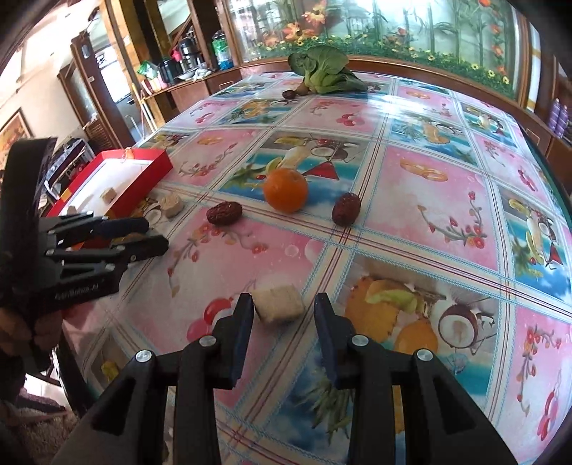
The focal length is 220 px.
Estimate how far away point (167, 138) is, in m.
0.349
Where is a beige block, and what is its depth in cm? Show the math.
Location: (281, 304)
Edge pixels: (275, 287), (280, 322)
Size in the image = sqrt((280 - 275)^2 + (322 - 287)^2) = 35 px
True size: about 2.0 cm
Depth = focal length * true size / size in the image = 220 * 2.0 / 35 = 12.6 cm
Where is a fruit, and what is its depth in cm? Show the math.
Location: (285, 187)
Edge pixels: (263, 183), (307, 197)
Size in the image = sqrt((307 - 263)^2 + (197 - 183)^2) = 46 px
True size: about 3.5 cm
Depth = focal length * true size / size in the image = 220 * 3.5 / 46 = 16.7 cm
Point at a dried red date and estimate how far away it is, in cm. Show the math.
Location: (223, 214)
Edge pixels: (224, 201), (224, 225)
Size in the image = 225 - 201 = 24 px
True size: about 2.0 cm
Depth = focal length * true size / size in the image = 220 * 2.0 / 24 = 18.3 cm
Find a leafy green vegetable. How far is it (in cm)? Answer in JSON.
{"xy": [324, 71], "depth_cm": 31.6}
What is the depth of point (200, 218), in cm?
19.3
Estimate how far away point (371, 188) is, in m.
0.179
